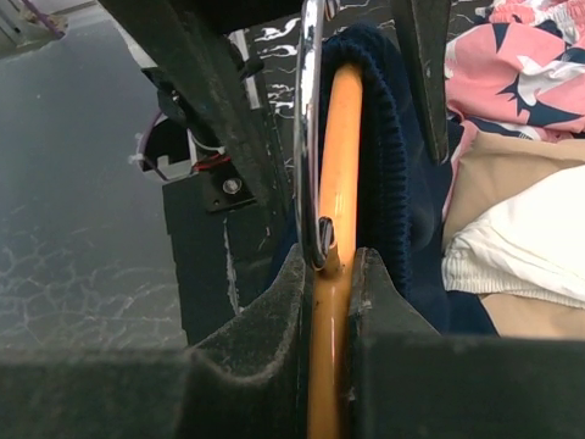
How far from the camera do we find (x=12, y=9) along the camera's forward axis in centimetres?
74.5

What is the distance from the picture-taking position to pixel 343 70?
0.592 feet

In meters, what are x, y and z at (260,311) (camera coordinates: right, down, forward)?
(-0.005, 0.016, 0.095)

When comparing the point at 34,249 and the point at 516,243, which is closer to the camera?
the point at 516,243

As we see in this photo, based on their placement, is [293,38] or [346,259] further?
[293,38]

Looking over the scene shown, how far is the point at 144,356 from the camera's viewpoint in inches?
1.39

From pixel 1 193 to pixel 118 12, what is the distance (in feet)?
1.882

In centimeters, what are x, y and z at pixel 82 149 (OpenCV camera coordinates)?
(-24.5, -8.4, 66.0)

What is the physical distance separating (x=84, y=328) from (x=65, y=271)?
0.238 ft

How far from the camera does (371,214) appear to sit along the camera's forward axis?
180mm

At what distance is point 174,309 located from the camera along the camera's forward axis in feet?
1.741

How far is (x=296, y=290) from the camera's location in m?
0.105

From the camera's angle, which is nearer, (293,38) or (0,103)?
(293,38)

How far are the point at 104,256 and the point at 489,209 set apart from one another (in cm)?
39.1

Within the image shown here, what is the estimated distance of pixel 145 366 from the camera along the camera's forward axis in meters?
0.035

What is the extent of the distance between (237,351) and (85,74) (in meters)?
0.728

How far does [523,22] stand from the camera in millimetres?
518
